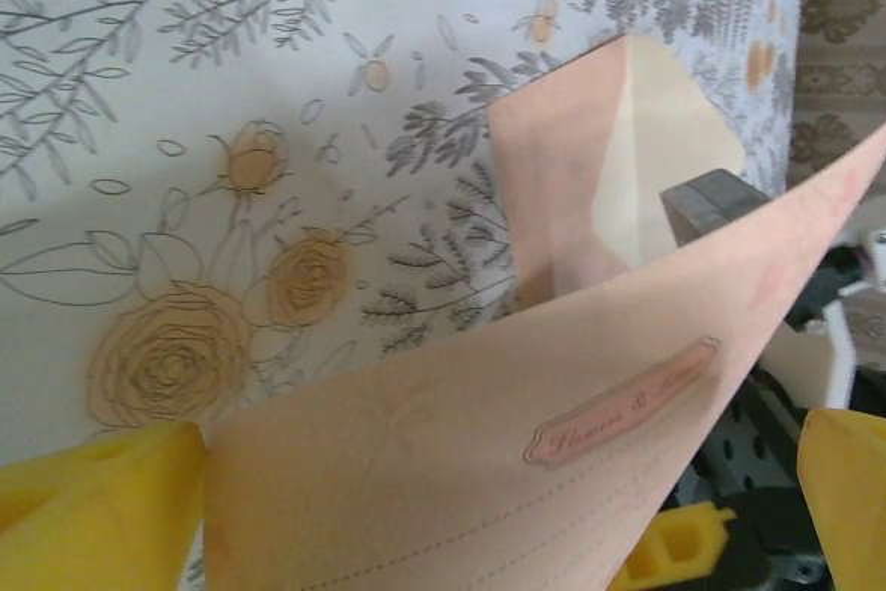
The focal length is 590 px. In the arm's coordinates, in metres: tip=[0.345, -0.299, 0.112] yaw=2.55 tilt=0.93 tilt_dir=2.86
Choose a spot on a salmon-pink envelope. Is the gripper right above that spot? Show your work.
Salmon-pink envelope: at (507, 454)
Going straight down, the gripper lands at: (468, 432)
Error right in the image: about 0.005 m
Error up in the image: about -0.006 m
Image right, in the arm's axes = (cos(yaw), sin(yaw)) = (cos(2.55), sin(2.55)) = (-0.830, 0.558)
Image up, in the arm's axes = (-sin(yaw), cos(yaw)) = (-0.558, -0.830)
Move = error right * image right + error up * image up = 0.005 * (-0.830, 0.558) + (-0.006) * (-0.558, -0.830) = (-0.001, 0.008) m
New position = tip + move = (0.345, -0.299) + (-0.001, 0.008) = (0.344, -0.291) m
Distance to move = sqrt((-0.001)^2 + 0.008^2) = 0.008 m
Lined up (within 0.02 m)? 0.008 < 0.02, so yes
